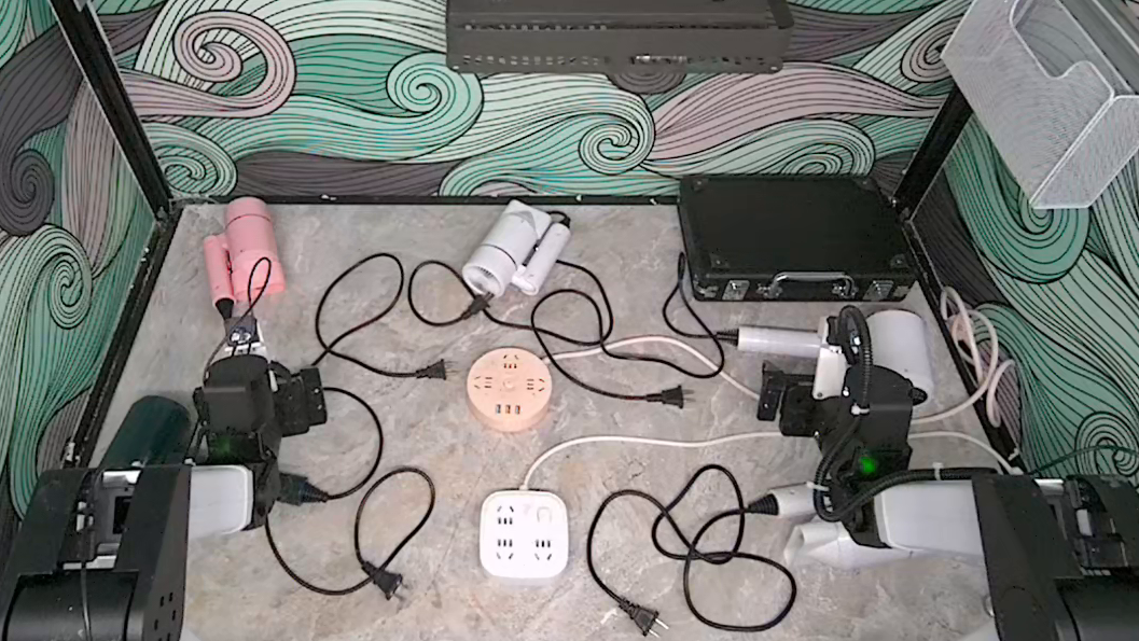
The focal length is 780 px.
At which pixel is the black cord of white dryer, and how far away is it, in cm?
(664, 395), 99.2 cm
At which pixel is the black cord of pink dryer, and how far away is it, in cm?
(242, 297), 109.5 cm
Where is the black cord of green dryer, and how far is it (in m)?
(385, 581), 0.846 m
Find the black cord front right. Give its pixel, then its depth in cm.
(768, 506), 88.7 cm
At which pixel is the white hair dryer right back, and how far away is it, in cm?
(900, 339), 99.6 cm
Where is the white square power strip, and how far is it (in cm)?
(525, 534), 86.8 cm
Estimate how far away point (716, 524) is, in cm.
88.7
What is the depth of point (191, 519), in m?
0.57
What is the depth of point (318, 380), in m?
0.90
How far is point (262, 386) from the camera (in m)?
0.76
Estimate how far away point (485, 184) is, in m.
1.25
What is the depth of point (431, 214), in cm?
122.1
